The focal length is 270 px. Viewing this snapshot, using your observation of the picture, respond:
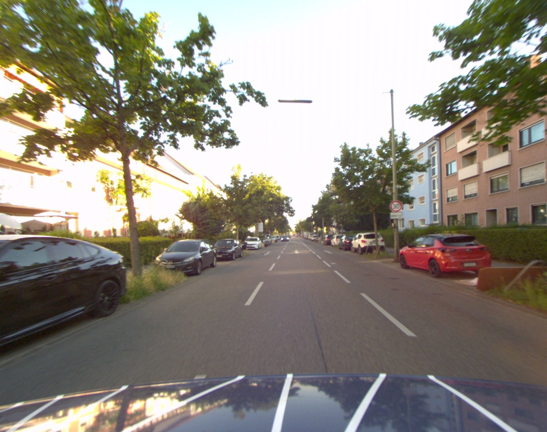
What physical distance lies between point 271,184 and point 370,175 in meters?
29.1

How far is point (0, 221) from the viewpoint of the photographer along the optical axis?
14514mm

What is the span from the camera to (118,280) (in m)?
6.14

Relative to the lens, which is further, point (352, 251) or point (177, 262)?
point (352, 251)

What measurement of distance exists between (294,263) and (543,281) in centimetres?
1068

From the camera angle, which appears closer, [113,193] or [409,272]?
[409,272]

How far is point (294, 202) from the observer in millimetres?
52074

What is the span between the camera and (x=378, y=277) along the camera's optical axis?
10098mm

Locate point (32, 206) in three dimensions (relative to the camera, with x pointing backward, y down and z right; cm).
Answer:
(-1685, -46, -1382)

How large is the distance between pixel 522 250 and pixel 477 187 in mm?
16685

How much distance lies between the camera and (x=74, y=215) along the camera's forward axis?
2232 cm

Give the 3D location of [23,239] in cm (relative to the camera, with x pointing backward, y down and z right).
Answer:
(-1598, 136, -1370)

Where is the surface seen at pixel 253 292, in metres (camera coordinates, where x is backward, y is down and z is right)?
(-7.93, 2.25, -0.56)

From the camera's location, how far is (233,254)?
18211 mm

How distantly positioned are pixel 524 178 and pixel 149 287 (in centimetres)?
2464

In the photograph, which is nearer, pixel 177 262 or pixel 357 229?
pixel 177 262

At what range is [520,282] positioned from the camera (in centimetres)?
561

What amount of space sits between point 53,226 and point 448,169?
35296mm

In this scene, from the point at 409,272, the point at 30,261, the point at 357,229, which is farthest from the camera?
the point at 357,229

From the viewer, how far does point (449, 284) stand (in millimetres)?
8107

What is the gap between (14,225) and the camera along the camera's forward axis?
15.0m

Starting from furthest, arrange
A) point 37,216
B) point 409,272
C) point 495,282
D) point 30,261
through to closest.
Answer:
point 37,216 > point 409,272 > point 495,282 > point 30,261

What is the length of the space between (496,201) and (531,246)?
47.7 feet
